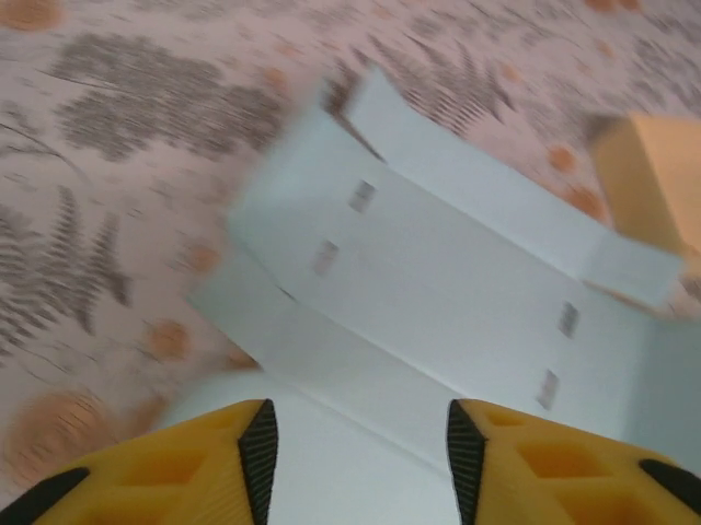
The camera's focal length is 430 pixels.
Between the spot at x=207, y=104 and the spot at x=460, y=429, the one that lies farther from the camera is the spot at x=207, y=104.
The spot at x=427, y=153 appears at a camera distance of 11.1 inches.
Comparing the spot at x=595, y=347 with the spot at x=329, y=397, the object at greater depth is the spot at x=595, y=347.
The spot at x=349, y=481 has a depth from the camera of 7.8 inches.
